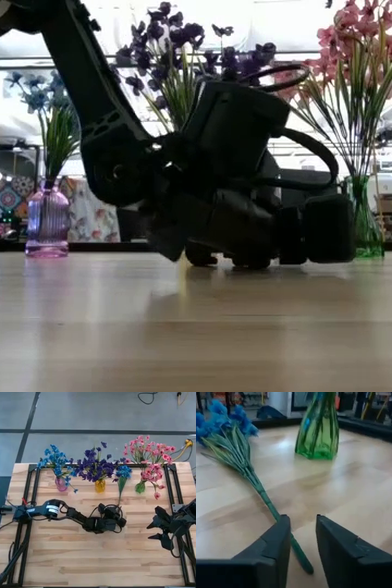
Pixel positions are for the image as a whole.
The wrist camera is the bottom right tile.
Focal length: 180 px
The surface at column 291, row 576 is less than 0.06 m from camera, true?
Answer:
No.
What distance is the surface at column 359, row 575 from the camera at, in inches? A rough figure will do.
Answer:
Around 2 in.
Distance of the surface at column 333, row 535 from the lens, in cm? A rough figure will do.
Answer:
Around 8 cm.
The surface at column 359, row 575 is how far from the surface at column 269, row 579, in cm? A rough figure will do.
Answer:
Around 3 cm.
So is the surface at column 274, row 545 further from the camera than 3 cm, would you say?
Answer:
Yes.
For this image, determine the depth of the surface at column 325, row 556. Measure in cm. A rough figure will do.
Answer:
Around 9 cm.
